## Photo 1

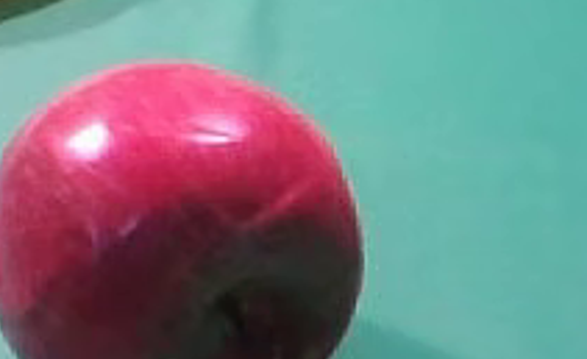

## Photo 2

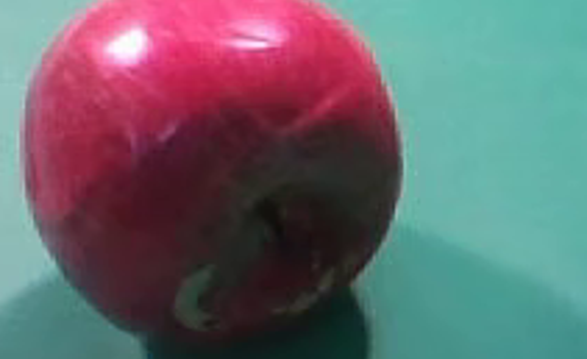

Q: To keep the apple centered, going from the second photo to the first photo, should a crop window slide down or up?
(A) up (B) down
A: B
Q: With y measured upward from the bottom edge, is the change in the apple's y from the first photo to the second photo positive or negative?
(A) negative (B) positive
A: B
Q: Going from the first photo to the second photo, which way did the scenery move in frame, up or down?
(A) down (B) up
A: B
